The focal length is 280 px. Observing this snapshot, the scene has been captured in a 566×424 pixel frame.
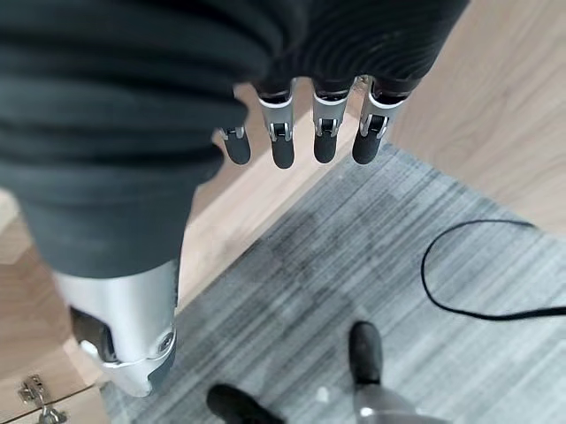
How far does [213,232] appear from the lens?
2.017ft

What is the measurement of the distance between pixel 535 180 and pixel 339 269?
359 mm

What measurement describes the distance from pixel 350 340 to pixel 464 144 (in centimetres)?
42.0

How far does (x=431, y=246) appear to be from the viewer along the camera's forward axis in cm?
58.4

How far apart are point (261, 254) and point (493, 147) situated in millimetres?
466

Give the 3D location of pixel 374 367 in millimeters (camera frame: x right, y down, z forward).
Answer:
(206, 278, 548)

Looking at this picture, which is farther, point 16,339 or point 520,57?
point 16,339

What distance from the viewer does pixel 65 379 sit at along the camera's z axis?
0.55 meters

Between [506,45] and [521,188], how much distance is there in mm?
270

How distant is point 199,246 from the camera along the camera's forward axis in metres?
0.62

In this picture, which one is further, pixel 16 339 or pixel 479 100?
pixel 16 339

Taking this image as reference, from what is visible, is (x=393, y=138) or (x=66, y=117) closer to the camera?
(x=66, y=117)

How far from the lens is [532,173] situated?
0.42 meters

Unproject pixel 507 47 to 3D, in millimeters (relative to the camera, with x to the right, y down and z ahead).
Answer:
(254, -189, 293)

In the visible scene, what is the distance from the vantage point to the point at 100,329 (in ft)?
0.24

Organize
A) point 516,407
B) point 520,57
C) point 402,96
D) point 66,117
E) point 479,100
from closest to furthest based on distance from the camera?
point 66,117 → point 402,96 → point 520,57 → point 479,100 → point 516,407

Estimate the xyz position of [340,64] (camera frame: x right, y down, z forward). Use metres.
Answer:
(0.019, -0.042, 0.074)

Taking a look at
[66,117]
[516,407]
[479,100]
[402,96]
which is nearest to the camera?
[66,117]

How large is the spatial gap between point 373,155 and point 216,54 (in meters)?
0.15

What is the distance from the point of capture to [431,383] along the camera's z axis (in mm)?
549

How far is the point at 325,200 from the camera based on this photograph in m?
0.64

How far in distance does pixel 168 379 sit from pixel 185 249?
0.31 m

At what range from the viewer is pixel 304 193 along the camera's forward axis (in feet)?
2.12
